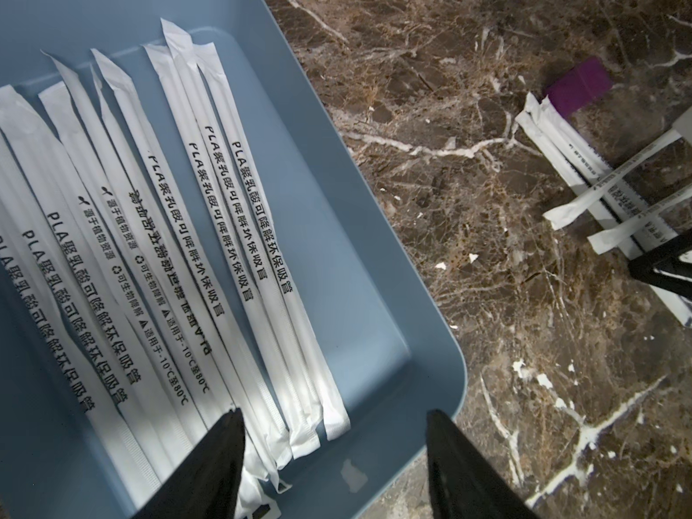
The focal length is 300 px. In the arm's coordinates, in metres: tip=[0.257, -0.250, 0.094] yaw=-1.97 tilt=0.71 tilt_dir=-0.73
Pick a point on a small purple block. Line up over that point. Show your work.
Small purple block: pixel (586, 83)
Where the gripper would land: (293, 379)
Offset right in the picture ~ 0.227 m
Offset up in the picture ~ 0.202 m
Picture right, in the arm's axes = (cos(yaw), sin(yaw)) = (cos(-1.97), sin(-1.97)) = (-0.389, -0.921)
Picture up, in the arm's axes = (-sin(yaw), cos(yaw)) = (0.921, -0.389)
Move = offset right * picture right + offset up * picture up = 0.227 * (-0.389, -0.921) + 0.202 * (0.921, -0.389) = (0.098, -0.288) m
Target = tip + move = (0.257, -0.250) + (0.098, -0.288) = (0.355, -0.538) m
Distance to move = sqrt(0.098**2 + (-0.288)**2) = 0.304 m
Lined up already (within 0.02 m)? 0.304 >= 0.02, so no
